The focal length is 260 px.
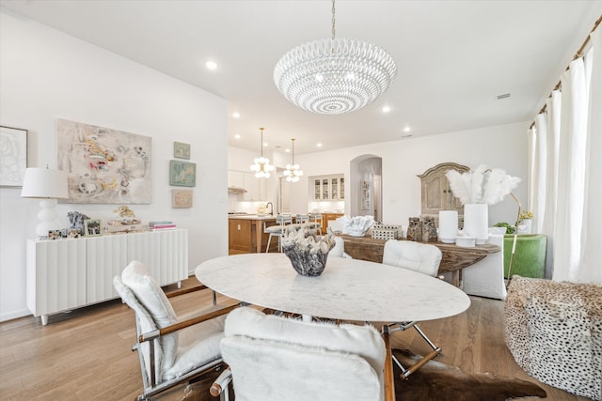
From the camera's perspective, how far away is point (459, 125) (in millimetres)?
5938

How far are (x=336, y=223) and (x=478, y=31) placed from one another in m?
2.91

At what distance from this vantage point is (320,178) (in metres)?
8.98

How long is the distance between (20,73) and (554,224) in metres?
6.07

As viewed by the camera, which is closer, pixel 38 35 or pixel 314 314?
pixel 314 314

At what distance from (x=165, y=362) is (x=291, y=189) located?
27.1 feet

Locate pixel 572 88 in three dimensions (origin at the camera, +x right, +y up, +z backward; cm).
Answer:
(264, 109, -250)

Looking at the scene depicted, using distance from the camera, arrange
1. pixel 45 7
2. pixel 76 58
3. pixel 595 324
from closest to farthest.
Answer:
pixel 595 324 → pixel 45 7 → pixel 76 58

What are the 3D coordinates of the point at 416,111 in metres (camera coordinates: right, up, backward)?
(2.24, 1.74, -5.01)

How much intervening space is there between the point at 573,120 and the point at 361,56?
90.8 inches

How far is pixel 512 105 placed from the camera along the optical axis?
4.75 m

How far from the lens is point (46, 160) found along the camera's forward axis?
265 cm

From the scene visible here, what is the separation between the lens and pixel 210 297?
3162mm

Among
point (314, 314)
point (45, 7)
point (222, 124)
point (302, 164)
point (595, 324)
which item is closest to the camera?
point (314, 314)

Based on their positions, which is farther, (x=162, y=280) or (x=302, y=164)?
(x=302, y=164)

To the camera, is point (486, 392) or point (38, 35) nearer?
point (486, 392)

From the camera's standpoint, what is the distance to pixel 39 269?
2307mm

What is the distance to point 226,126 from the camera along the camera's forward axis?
4430 millimetres

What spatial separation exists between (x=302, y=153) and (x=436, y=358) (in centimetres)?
777

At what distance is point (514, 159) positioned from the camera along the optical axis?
5793 mm

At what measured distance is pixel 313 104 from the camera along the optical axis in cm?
208

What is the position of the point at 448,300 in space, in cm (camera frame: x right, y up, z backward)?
(71, -48, -124)

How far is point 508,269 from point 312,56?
12.9 ft
